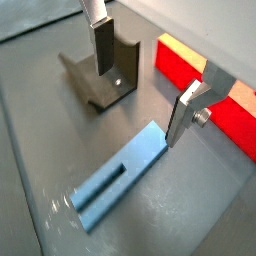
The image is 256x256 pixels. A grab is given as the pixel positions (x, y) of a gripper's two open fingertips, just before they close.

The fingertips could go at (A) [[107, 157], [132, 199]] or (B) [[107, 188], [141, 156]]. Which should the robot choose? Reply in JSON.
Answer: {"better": "A", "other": "too_narrow"}

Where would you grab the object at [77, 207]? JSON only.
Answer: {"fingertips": [[112, 152], [139, 193]]}

